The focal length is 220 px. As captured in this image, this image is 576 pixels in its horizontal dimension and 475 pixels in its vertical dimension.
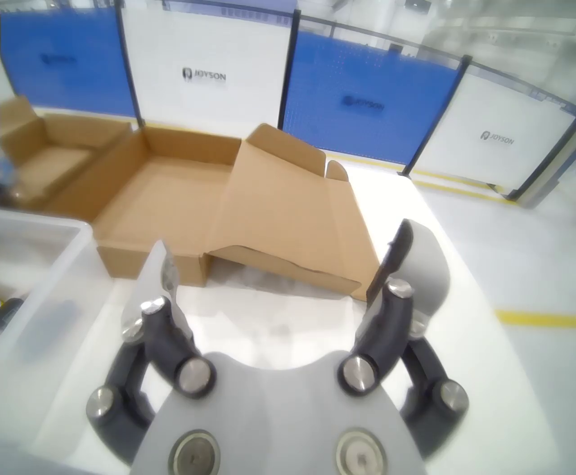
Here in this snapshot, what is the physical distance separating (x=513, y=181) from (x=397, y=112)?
1965 mm

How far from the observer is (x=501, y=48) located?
1.66 meters

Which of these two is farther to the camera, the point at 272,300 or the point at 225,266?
the point at 225,266

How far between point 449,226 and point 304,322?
2.35 metres

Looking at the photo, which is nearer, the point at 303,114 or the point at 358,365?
the point at 358,365

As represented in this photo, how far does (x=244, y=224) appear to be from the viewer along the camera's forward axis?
11.67 inches

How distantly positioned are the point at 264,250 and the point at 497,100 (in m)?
3.02

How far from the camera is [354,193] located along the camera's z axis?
0.51 m

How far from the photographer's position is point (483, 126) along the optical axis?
212.4cm

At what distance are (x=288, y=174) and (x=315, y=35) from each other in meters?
1.96

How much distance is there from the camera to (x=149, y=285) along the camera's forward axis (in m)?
0.09

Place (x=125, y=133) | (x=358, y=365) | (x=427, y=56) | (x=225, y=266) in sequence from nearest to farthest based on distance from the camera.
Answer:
(x=358, y=365)
(x=225, y=266)
(x=125, y=133)
(x=427, y=56)

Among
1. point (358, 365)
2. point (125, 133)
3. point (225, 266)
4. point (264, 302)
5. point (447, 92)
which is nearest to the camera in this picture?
point (358, 365)

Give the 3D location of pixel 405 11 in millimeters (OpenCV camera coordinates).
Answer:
(1010, -1778, 1584)

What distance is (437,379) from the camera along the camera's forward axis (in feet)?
0.22

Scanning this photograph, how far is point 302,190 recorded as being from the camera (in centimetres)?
42.3

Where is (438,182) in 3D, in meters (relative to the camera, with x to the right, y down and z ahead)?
(1.934, -0.583, 2.577)

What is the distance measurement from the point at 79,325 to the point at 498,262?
2.62 metres

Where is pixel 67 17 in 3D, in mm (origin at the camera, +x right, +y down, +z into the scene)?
(-1913, -1906, 1645)

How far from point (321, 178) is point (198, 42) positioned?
84.12 inches

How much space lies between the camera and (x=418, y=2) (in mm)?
1542

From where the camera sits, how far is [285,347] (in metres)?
0.25
